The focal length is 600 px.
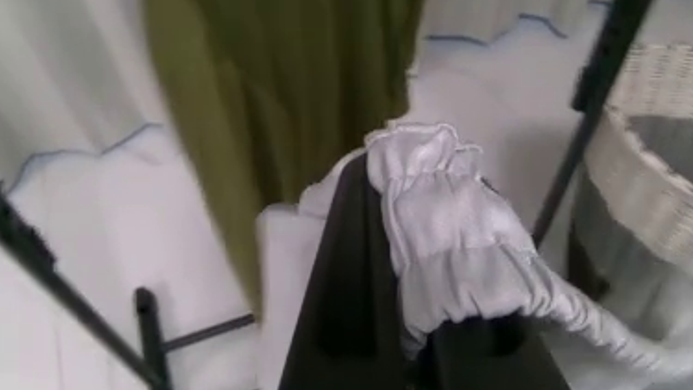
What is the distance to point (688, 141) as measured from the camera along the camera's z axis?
39.66 inches

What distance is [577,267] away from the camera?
41.10 inches

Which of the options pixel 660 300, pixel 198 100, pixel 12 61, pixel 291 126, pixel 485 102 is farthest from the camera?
pixel 485 102

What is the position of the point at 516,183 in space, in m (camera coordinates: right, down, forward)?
(0.362, -0.024, 1.278)

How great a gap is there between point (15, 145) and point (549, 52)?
1.281 metres

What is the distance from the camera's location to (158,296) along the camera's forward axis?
45.57 inches

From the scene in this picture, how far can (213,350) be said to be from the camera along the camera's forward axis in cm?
109.4

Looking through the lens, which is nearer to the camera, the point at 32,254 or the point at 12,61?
the point at 32,254

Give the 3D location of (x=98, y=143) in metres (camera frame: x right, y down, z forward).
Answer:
(-0.558, -0.117, 1.334)

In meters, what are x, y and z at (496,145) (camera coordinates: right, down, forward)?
(0.334, -0.112, 1.339)

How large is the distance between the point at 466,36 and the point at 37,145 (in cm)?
105.3

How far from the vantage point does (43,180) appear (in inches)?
52.08

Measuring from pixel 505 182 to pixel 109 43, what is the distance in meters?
0.866

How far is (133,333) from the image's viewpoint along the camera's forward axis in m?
1.113

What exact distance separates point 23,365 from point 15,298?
5.68 inches

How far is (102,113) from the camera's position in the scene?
50.92 inches

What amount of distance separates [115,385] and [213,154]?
80.8 cm

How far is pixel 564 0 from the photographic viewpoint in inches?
58.11

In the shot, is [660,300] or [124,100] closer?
[660,300]

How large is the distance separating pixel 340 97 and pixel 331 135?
0.138ft

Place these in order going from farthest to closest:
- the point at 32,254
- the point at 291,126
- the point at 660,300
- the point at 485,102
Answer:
the point at 485,102, the point at 660,300, the point at 32,254, the point at 291,126

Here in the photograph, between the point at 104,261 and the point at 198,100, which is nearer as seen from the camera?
the point at 198,100

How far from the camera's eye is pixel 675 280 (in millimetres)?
820
